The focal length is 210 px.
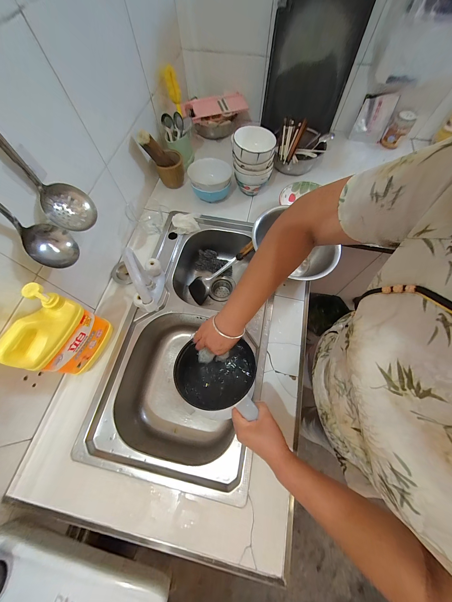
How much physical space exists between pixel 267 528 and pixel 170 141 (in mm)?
1101

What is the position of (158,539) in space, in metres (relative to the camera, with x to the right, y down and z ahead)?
(-0.136, 0.481, 0.432)

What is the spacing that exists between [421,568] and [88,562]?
0.58 metres

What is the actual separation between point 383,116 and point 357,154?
0.446ft

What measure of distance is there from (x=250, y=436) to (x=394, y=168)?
0.43 meters

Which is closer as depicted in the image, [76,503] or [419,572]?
[419,572]

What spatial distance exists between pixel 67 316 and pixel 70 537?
0.52m

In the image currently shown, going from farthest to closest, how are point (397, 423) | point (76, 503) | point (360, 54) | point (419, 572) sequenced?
point (360, 54) > point (76, 503) > point (419, 572) > point (397, 423)

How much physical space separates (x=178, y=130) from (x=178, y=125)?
0.01m

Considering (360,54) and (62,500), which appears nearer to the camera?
(62,500)

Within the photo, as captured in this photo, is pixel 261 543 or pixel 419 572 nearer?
pixel 419 572

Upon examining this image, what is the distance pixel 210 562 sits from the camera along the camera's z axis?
0.42m

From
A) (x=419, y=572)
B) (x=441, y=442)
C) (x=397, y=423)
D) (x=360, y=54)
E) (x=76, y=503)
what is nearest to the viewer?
(x=441, y=442)

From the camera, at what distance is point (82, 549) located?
0.47 m

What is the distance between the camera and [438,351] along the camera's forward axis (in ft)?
0.63

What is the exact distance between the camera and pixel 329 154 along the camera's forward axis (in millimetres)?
804

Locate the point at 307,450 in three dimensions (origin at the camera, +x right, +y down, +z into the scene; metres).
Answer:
(0.433, 0.792, 1.131)

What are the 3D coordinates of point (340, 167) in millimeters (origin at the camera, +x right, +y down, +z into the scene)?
(466, -544, 874)

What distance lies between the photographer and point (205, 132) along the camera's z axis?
890 mm

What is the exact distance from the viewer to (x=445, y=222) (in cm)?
19.0

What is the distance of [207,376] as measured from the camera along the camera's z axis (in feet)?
1.64

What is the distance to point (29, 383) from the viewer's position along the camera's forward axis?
0.47m

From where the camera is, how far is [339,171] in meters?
0.89
